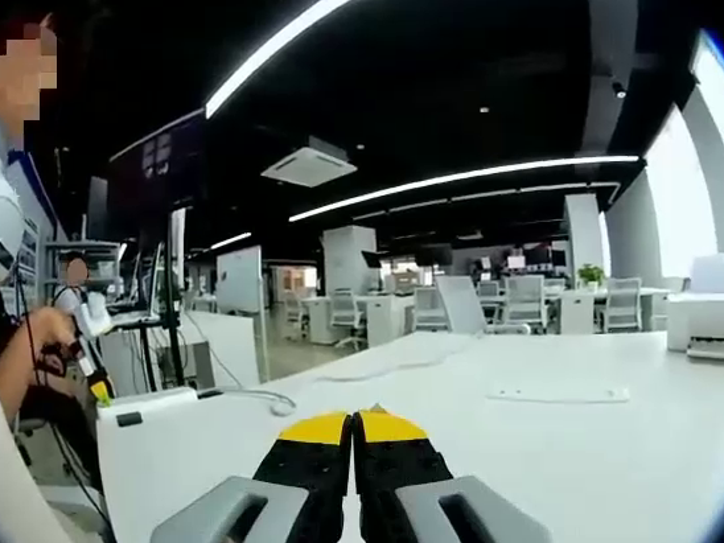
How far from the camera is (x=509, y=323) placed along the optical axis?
8.676ft

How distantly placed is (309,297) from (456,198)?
3.14 meters

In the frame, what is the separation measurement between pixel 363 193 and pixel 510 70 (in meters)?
3.07

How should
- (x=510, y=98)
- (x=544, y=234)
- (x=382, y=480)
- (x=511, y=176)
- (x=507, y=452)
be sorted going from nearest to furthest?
(x=382, y=480) < (x=507, y=452) < (x=510, y=98) < (x=511, y=176) < (x=544, y=234)

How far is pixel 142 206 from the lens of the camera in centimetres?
80.1

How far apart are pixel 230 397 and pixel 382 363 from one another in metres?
0.41

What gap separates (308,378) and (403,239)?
484.4 centimetres

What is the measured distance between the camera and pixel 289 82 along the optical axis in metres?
2.04

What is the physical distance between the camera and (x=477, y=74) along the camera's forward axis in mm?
1906

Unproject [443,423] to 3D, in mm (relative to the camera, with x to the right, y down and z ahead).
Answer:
(130, 237, 379)

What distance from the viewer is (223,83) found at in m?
1.64

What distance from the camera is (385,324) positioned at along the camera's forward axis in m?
3.72

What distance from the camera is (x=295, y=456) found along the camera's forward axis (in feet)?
0.23

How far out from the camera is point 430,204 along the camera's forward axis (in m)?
4.97

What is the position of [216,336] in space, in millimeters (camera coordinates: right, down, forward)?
(-1057, 461, 1786)

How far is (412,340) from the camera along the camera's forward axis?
40.67 inches

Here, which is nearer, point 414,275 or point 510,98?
point 510,98

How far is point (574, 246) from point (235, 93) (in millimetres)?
5587

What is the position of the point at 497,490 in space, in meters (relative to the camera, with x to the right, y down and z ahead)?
(0.146, 0.226, 0.198)

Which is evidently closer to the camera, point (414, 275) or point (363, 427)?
point (363, 427)

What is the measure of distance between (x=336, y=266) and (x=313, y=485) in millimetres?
4905

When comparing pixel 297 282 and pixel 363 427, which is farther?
pixel 297 282

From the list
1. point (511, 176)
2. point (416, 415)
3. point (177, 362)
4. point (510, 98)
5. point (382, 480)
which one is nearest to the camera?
point (382, 480)
